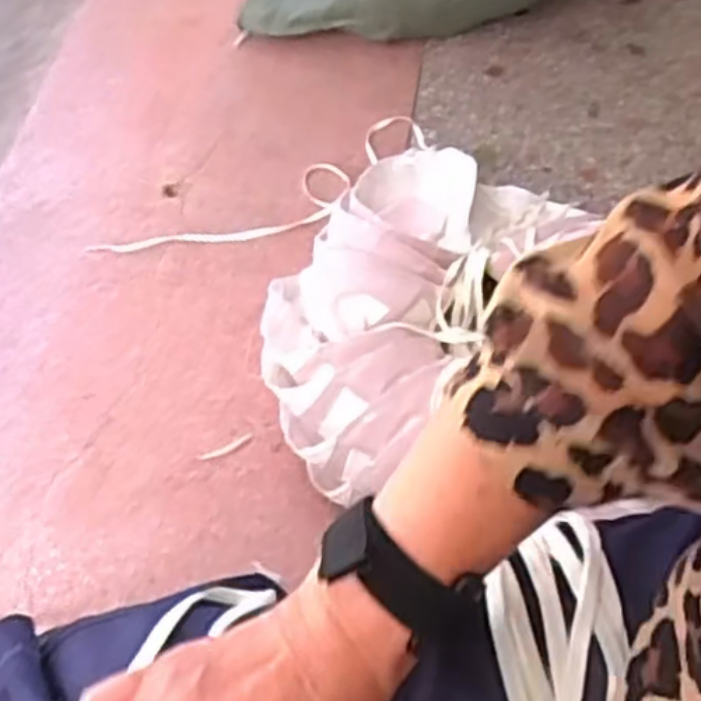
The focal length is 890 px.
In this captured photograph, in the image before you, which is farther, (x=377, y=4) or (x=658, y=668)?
(x=377, y=4)

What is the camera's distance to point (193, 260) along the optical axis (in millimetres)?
1083

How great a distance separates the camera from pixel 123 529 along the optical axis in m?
0.929

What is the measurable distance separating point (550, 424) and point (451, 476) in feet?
0.141

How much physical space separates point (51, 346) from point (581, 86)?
31.05 inches

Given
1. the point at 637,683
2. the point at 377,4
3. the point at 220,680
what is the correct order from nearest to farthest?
the point at 220,680 < the point at 637,683 < the point at 377,4

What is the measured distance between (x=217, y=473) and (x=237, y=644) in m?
0.599

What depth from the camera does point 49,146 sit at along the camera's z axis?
116.1cm

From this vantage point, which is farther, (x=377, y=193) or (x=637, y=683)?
(x=377, y=193)

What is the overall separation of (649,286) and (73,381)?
0.810 meters

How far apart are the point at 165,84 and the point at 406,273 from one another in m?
0.530

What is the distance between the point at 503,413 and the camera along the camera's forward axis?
33.1cm

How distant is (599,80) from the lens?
48.78 inches

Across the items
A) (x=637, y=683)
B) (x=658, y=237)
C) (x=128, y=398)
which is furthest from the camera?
(x=128, y=398)

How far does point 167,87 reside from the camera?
121.2 centimetres

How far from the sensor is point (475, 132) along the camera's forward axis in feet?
3.868

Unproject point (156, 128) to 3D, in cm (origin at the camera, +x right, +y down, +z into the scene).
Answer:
(-26.0, -29.9, 117.7)

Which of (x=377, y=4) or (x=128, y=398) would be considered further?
(x=377, y=4)

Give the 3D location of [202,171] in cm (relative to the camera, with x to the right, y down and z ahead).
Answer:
(-18.9, -23.1, 113.2)

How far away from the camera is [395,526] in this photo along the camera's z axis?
0.347m

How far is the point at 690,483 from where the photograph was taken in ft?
1.054

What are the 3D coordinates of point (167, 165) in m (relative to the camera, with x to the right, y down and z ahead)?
(-0.236, -0.240, 1.143)

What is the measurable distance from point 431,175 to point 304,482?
1.315 feet
